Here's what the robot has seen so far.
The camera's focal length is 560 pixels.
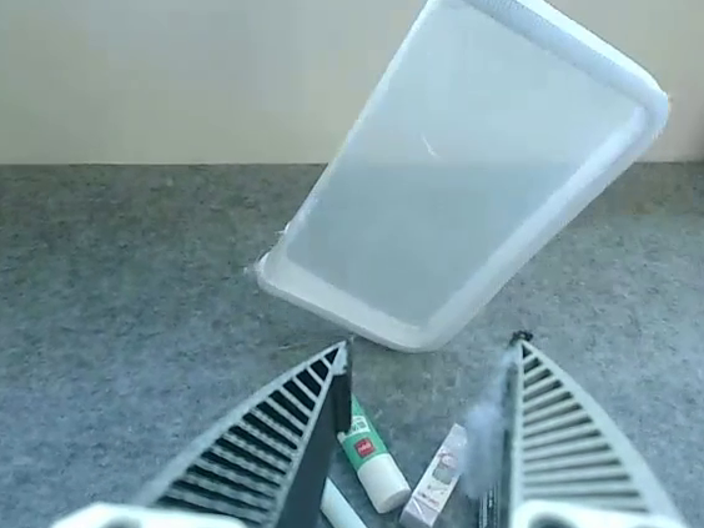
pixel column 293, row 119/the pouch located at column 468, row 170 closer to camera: The pouch located at column 468, row 170
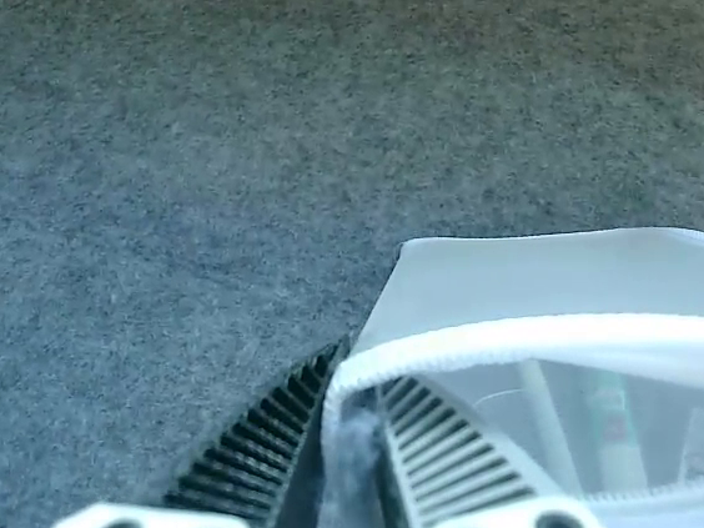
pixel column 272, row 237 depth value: 30.4 centimetres
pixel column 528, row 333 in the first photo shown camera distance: 37.0 centimetres
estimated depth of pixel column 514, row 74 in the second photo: 34.7 centimetres
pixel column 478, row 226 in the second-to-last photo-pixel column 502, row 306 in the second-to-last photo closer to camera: Pixel column 478, row 226 in the second-to-last photo
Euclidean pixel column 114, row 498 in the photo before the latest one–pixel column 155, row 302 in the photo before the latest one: 14.0 centimetres
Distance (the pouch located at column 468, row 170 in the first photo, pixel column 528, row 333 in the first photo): 13.8 centimetres
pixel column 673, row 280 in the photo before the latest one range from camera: 44.3 centimetres
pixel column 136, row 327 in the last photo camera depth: 28.5 centimetres
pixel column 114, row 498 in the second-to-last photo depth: 27.4 centimetres
